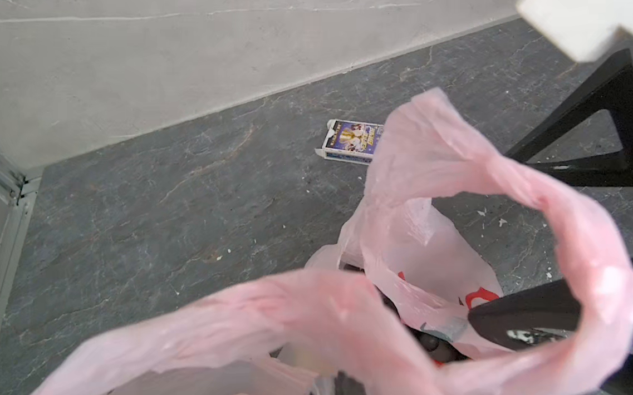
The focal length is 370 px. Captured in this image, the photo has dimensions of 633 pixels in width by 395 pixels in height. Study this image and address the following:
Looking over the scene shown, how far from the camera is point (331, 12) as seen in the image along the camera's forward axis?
1.971 ft

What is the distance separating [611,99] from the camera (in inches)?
6.20

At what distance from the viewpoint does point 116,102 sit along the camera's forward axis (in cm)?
61.5

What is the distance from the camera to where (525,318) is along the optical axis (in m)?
0.131

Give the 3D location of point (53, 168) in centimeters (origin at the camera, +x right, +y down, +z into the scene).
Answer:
(-42.1, -4.4, 62.9)

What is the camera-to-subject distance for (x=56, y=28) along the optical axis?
52.4 cm

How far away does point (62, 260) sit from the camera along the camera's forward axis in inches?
20.25

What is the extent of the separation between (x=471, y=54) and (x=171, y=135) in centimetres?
51.8

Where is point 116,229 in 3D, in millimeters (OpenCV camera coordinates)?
(-270, 40, 529)

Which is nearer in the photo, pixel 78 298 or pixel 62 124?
pixel 78 298

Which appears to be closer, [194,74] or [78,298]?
[78,298]

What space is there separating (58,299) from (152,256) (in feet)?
0.382

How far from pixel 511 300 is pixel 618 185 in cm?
10.0

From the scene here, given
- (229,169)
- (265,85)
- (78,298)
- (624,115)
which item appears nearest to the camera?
(624,115)

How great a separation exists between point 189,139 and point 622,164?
0.567m

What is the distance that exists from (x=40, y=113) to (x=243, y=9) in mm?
346

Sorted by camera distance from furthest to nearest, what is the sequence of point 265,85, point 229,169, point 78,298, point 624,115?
point 265,85 > point 229,169 > point 78,298 > point 624,115

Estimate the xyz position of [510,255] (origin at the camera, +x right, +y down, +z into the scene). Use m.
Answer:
(0.218, 0.060, 0.406)

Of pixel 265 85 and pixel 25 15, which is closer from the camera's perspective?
pixel 25 15

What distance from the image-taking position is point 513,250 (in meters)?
0.409

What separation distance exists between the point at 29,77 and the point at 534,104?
2.408 ft

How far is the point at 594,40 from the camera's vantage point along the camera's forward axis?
0.093 meters

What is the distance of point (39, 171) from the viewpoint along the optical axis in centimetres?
65.0
